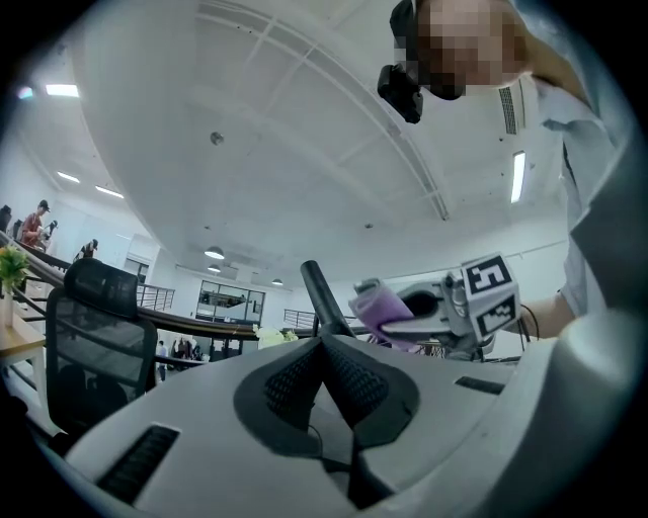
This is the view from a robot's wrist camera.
How far away does the stem near [318, 299] sit from the point where this was shot? (in m) 0.28 m
Camera distance of point [233, 132]? (in m) 1.69 m
Which object, the cloth near [380, 304] or point [307, 135], has more distance to the camera? point [307, 135]
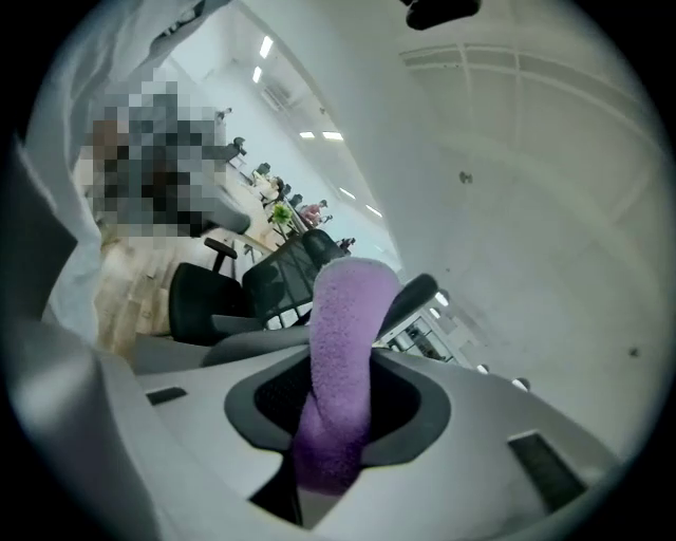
How far away does point [442, 187] sit from the point where this was shot? (in m) 2.37 m
Camera distance of the cloth near [339, 370]? (in m) 0.08 m
Which object, the dark stem near [417, 296] or point [401, 187], has more distance to the camera? point [401, 187]
